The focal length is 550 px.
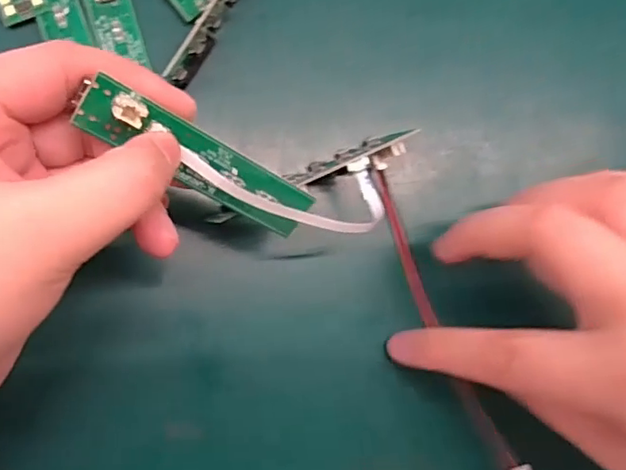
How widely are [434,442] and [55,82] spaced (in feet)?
0.599

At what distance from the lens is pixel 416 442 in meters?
0.219

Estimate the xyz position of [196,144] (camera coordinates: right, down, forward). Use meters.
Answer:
(-0.036, -0.028, 0.164)

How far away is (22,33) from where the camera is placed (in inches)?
7.63

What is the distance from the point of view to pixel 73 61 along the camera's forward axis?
143 millimetres

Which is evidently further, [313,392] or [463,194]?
[463,194]

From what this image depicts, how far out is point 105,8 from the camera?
0.200 m

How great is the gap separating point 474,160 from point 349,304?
3.13 inches

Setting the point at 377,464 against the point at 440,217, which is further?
the point at 440,217

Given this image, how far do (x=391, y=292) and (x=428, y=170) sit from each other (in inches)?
2.06

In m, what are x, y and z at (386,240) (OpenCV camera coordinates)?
(0.028, 0.002, 0.235)

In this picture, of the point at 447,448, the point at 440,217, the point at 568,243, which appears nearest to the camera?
the point at 568,243

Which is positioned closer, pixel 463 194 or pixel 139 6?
pixel 139 6

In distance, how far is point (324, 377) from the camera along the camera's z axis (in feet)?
0.732

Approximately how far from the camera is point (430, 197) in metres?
0.240

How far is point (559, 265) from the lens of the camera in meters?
0.180

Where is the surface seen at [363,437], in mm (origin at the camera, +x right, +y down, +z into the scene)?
(18, 77, 218)

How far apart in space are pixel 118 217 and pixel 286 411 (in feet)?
0.380

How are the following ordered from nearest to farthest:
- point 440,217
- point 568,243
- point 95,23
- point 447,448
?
1. point 568,243
2. point 95,23
3. point 447,448
4. point 440,217

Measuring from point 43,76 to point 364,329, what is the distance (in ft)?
0.501

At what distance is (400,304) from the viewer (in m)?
0.232

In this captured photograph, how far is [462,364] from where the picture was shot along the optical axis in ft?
0.661
